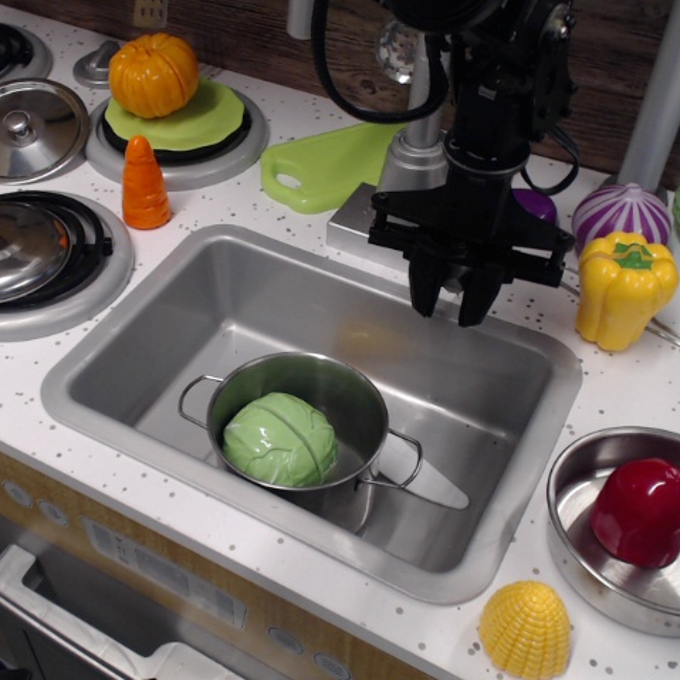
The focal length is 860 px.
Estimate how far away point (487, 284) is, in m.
0.446
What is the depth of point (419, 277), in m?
0.459
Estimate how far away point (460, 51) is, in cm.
37.6
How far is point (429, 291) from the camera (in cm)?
46.5
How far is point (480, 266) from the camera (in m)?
0.440
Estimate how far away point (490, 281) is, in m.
0.444
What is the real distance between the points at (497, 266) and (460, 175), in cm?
5.6
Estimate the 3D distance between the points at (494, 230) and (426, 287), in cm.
5.3
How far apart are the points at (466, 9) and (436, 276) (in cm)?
19.4
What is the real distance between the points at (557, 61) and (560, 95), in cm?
2.8
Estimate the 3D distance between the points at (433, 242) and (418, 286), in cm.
2.9
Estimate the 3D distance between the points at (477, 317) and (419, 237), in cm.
5.6
